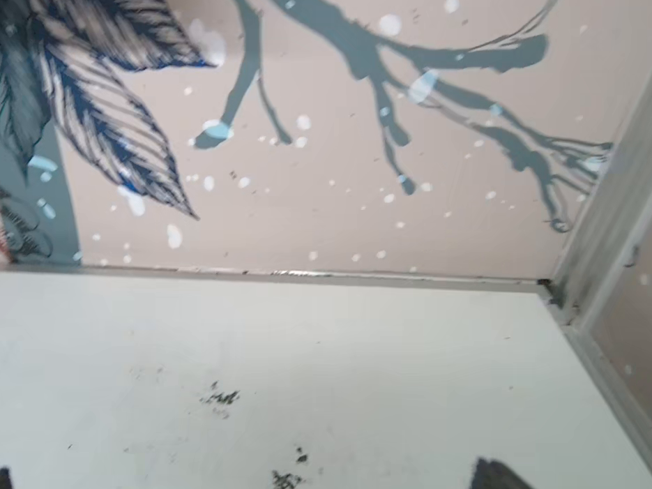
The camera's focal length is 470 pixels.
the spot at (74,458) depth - 0.34 m
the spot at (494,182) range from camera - 0.53 m
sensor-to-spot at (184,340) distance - 0.44 m
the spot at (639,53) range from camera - 0.47 m
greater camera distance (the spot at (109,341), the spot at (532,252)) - The spot at (532,252)
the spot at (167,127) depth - 0.46 m
